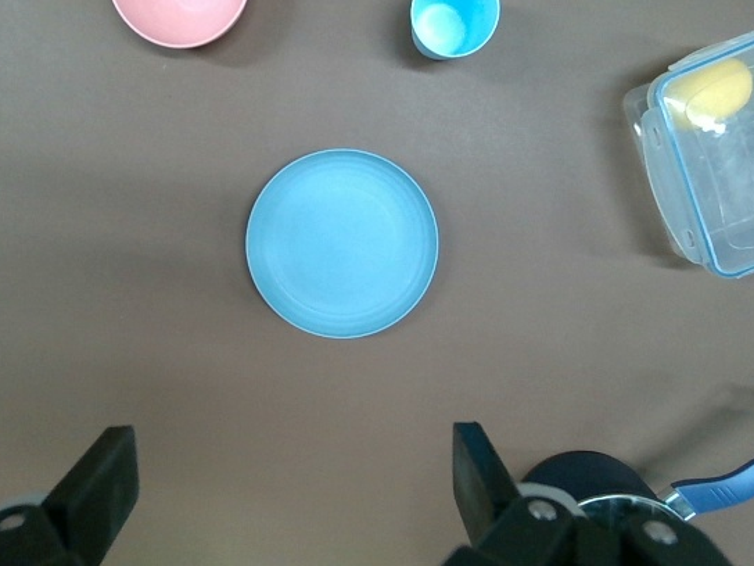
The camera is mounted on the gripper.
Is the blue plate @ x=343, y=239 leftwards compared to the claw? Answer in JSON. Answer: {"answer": false}
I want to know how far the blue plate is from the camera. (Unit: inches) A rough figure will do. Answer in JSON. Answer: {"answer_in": 23}
